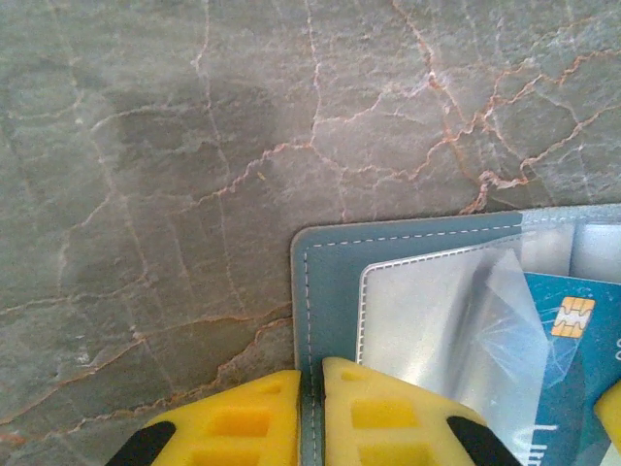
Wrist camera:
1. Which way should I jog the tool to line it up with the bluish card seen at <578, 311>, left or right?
Right
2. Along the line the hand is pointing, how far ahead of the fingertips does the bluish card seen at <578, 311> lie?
About 0.4 in
